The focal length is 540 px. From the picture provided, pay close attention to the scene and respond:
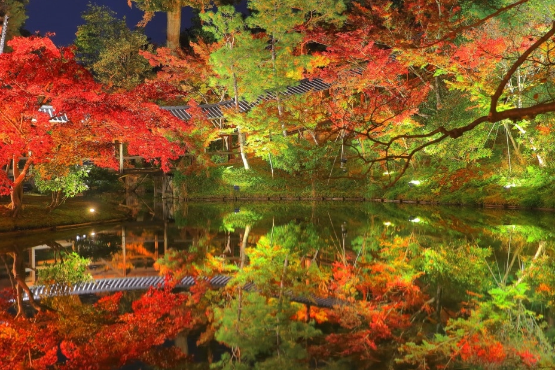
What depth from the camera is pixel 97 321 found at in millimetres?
6363

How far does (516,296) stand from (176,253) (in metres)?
6.64

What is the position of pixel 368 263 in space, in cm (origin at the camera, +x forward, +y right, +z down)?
(945, 156, 135)

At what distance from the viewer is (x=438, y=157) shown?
75.7 ft

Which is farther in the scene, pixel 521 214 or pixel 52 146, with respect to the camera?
pixel 521 214

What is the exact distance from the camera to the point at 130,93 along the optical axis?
14.7m

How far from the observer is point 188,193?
90.3 feet

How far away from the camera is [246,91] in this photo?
24466 millimetres

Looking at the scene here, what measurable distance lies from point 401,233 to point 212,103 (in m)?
17.8

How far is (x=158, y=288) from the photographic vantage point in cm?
808

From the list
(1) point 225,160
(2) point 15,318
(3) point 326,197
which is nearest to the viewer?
(2) point 15,318

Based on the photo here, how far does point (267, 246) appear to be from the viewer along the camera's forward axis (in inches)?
457

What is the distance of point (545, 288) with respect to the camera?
296 inches

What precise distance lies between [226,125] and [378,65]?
30.4 ft

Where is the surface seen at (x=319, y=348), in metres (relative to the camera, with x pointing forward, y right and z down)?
(5.40, 0.41, 1.63)

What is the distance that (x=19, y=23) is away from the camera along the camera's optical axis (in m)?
34.6

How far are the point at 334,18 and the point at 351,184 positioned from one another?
25.3 ft

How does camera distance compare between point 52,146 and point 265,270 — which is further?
point 52,146

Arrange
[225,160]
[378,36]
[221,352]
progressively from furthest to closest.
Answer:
[225,160] > [378,36] > [221,352]

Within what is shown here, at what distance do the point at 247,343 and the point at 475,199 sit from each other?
1734 centimetres

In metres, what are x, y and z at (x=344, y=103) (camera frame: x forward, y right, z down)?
(22.36, 2.72, -3.31)

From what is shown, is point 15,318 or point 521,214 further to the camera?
point 521,214

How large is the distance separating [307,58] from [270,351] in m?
19.8
